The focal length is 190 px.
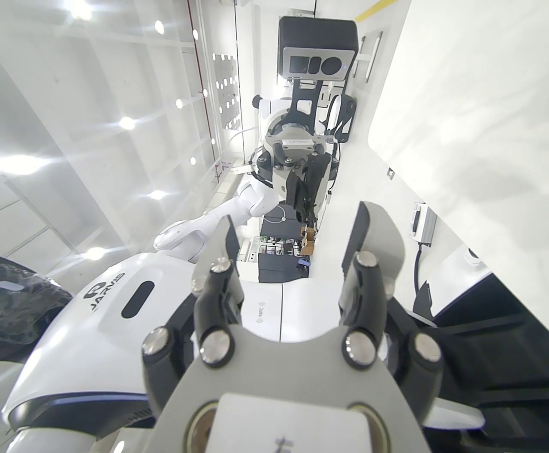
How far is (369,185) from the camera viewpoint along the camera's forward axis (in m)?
2.136

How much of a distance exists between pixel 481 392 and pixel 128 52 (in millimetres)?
6582

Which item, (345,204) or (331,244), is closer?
(345,204)

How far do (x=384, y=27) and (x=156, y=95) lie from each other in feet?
17.266

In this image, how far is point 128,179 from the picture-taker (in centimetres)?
440.1

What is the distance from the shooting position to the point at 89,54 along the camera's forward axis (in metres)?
3.480

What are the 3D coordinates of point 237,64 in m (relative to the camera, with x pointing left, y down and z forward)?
(1.682, -4.635, 5.995)

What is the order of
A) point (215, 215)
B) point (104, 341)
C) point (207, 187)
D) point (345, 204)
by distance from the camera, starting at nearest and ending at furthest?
1. point (104, 341)
2. point (215, 215)
3. point (345, 204)
4. point (207, 187)

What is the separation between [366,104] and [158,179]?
5252mm

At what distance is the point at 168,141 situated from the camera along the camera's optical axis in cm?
523.9

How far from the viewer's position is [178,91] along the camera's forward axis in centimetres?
539.1

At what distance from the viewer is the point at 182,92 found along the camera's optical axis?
18.250 feet

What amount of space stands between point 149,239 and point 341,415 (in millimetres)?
6253

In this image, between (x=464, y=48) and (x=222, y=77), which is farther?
(x=222, y=77)

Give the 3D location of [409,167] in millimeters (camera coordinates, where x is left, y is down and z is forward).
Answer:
(-262, -96, 419)

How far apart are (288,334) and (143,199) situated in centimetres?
581.3

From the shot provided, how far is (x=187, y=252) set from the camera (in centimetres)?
54.9

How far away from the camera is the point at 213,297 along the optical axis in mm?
74

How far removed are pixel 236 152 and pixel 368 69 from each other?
6.078 metres

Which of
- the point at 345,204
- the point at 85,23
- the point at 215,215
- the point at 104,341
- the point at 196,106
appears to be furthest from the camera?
the point at 196,106

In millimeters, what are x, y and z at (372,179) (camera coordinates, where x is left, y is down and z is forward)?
(-890, -354, 2091)

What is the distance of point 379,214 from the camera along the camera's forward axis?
95mm

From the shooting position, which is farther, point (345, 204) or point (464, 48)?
point (345, 204)
